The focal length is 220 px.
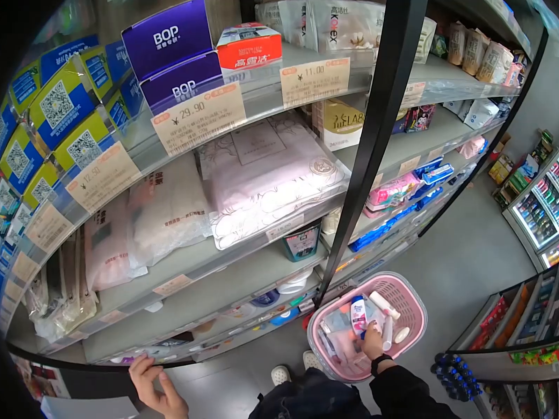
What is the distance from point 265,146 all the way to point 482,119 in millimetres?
545

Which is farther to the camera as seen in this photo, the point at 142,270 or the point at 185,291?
the point at 185,291

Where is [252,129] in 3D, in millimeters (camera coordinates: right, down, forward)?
(-47, -130, 332)

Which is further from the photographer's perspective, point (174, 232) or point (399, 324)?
point (399, 324)

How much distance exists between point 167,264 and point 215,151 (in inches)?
7.11

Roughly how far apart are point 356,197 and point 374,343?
0.550 meters

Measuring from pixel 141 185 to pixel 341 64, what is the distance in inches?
12.02

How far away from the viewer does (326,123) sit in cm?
29.1

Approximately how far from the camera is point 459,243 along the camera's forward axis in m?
1.128

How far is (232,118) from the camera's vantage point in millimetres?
127

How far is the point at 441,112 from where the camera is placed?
0.409 meters

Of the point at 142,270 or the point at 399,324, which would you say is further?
the point at 399,324

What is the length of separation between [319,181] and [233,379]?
149.7cm

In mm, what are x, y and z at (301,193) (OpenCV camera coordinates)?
(25, -18, 250)

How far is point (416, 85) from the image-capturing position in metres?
0.161

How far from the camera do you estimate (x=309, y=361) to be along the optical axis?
104.4 centimetres

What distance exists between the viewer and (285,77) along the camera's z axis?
11.8 centimetres

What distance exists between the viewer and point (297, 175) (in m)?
0.256

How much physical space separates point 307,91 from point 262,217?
161 millimetres

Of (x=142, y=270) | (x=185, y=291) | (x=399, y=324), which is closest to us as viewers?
(x=142, y=270)

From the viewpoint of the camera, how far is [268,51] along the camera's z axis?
0.403 ft

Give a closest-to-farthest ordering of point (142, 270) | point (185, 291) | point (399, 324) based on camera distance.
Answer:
point (142, 270) → point (185, 291) → point (399, 324)

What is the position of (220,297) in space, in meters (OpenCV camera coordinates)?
(-0.146, 0.207, 0.468)
